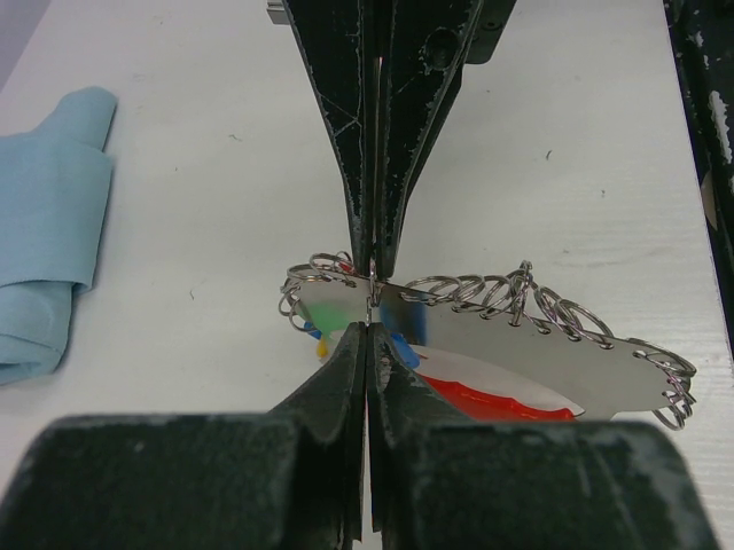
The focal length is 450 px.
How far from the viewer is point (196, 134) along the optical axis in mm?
378

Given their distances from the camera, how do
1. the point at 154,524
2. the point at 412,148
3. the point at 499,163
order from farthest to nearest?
1. the point at 499,163
2. the point at 412,148
3. the point at 154,524

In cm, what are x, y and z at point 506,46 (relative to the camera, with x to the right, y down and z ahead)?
(9.0, -15.6, 30.4)

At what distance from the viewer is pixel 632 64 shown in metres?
0.266

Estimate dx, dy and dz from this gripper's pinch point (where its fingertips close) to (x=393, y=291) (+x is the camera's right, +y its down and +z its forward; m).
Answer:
(0.009, -0.013, 0.010)

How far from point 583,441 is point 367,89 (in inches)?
3.90

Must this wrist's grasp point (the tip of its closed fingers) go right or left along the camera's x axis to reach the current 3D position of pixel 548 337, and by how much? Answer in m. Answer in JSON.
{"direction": "right", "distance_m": 0.066}

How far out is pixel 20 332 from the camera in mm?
297

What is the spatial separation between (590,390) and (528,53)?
22.8 cm

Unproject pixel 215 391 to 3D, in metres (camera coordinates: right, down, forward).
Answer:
(-0.097, 0.071, 0.271)

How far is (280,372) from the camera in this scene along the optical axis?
0.261 m

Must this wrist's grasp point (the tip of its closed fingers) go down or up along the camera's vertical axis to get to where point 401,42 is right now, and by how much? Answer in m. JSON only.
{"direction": "up", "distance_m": 0.072}

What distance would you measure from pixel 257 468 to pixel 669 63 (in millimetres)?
319

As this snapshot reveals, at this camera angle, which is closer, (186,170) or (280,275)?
(280,275)

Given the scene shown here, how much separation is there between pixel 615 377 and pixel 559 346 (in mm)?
25

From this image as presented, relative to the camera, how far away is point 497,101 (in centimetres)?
28.7

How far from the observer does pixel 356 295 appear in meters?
0.165

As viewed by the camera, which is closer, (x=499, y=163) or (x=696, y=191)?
(x=696, y=191)

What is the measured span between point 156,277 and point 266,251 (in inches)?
3.64

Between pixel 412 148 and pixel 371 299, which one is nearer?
pixel 412 148

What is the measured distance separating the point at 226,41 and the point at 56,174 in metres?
0.194

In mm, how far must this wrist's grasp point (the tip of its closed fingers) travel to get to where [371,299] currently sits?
18

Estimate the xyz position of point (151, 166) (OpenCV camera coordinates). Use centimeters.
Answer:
(-19.1, -9.2, 38.2)

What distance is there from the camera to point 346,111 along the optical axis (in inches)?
4.53

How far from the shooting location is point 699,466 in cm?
18.0

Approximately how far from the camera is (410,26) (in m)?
0.098

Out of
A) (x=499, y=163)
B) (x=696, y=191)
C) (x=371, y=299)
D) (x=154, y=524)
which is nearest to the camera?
(x=154, y=524)
